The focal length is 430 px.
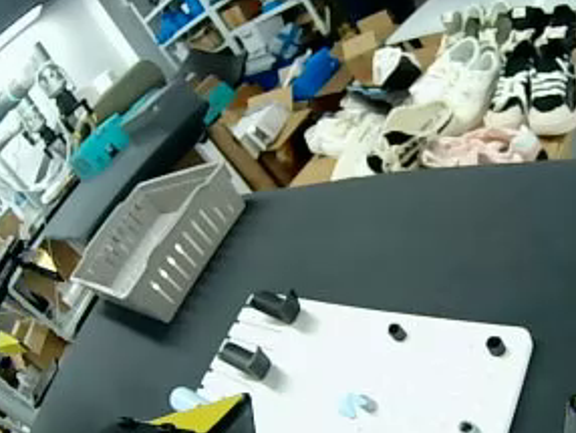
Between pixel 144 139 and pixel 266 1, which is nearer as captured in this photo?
pixel 144 139

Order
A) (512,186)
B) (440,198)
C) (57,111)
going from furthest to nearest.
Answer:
1. (57,111)
2. (440,198)
3. (512,186)

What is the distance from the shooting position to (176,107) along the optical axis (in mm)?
1542

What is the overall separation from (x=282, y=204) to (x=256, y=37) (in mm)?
3465

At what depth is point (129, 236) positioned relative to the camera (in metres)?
0.84

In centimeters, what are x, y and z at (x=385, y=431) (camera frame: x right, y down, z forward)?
(6.0, 14.7, 25.8)

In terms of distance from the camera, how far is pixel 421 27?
143.6 cm

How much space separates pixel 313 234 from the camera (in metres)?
0.49

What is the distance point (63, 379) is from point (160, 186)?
0.41 metres

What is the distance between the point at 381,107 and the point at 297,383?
0.83 meters

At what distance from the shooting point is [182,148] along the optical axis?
5.174 feet

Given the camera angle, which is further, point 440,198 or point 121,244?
point 121,244

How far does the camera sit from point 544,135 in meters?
0.71

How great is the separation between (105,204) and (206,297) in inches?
40.02

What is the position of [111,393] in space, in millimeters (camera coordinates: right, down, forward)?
(-266, 236, 533)

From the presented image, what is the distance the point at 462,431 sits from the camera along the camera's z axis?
0.21m

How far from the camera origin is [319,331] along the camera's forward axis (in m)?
0.36

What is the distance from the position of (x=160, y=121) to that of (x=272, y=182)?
54.6 centimetres

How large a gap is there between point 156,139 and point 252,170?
1.365 ft

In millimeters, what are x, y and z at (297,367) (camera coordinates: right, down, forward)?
(4, 128, 350)

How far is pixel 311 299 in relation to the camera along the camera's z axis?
414 millimetres

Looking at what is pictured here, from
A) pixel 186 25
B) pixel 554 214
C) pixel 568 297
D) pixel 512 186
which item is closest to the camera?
pixel 568 297

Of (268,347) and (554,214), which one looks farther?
(268,347)
